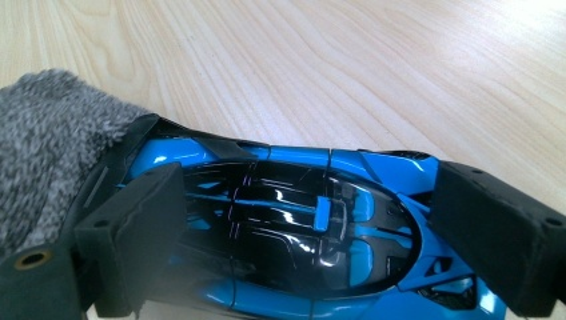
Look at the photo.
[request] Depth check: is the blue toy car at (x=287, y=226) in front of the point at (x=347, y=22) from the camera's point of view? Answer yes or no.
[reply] yes
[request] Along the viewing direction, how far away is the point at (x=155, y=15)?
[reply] ~22.9 cm
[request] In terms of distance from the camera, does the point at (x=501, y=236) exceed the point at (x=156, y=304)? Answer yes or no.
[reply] no
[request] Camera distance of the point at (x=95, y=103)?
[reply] ~11.5 cm
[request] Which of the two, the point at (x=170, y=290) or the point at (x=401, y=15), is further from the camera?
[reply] the point at (x=401, y=15)
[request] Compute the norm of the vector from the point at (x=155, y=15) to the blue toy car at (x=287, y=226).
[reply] ~22.0 cm
